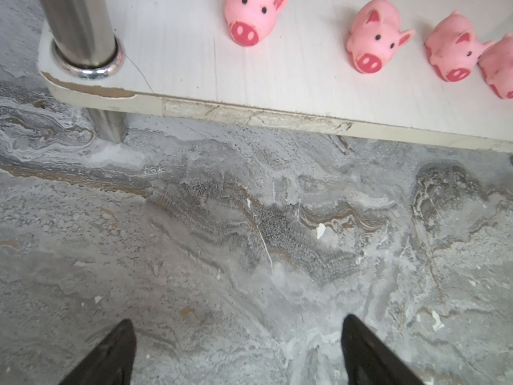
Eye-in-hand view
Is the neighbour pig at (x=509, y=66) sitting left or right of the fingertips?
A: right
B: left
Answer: A
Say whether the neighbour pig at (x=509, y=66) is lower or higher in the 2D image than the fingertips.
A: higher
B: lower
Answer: A
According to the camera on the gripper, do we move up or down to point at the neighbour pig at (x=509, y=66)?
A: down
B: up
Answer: B
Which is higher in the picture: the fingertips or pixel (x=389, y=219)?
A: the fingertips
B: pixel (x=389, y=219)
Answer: B
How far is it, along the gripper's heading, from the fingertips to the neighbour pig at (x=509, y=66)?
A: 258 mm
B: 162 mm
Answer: B
